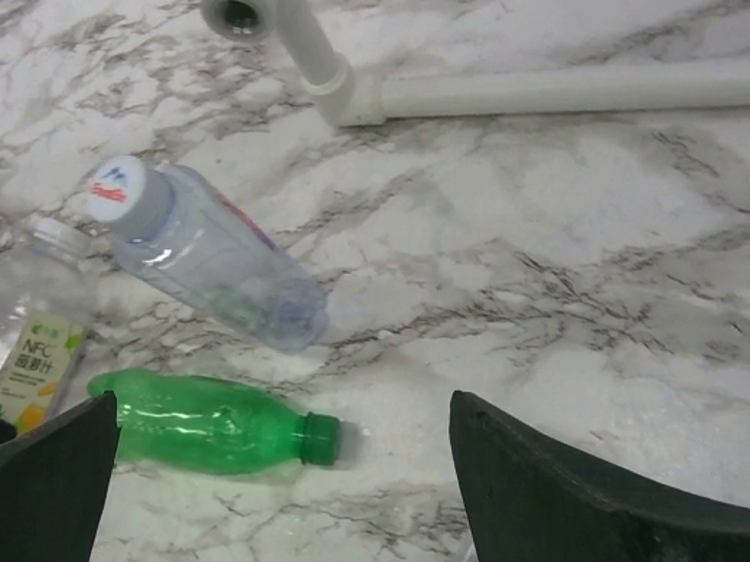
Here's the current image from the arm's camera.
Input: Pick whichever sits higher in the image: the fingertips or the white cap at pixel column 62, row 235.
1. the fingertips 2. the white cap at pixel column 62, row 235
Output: 2. the white cap at pixel column 62, row 235
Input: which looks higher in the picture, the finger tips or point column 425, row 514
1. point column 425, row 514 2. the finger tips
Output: 2. the finger tips
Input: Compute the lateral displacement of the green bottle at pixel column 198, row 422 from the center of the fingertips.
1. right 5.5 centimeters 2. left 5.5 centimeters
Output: 2. left 5.5 centimeters
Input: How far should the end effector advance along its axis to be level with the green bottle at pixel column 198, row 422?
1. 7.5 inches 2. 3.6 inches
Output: 2. 3.6 inches
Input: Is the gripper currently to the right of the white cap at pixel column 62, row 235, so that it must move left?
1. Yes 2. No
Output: 1. Yes
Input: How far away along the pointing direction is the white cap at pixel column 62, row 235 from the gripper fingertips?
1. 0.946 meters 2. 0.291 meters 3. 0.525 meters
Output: 2. 0.291 meters
